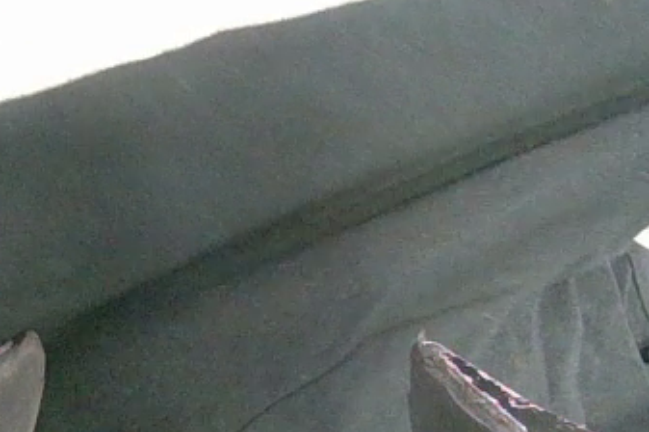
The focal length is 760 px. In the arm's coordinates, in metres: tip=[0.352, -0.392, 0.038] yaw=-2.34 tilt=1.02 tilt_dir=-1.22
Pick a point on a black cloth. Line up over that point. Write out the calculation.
Black cloth: pixel (230, 222)
Where the gripper would land: (156, 342)
Gap right in the picture ≈ 0.012 m
Gap up in the picture ≈ 0.027 m
Picture right, in the arm's axes = (cos(yaw), sin(yaw)) = (cos(-2.34), sin(-2.34)) = (-0.696, -0.718)
Picture up, in the arm's axes = (-sin(yaw), cos(yaw)) = (0.718, -0.696)
Move = gap right * picture right + gap up * picture up = 0.012 * (-0.696, -0.718) + 0.027 * (0.718, -0.696) = (0.011, -0.027) m
New position = tip + move = (0.352, -0.392) + (0.011, -0.027) = (0.363, -0.419) m
Distance to move = sqrt(0.011^2 + (-0.027)^2) = 0.029 m
Lined up before the move (within 0.02 m)? 0.029 >= 0.02, so no
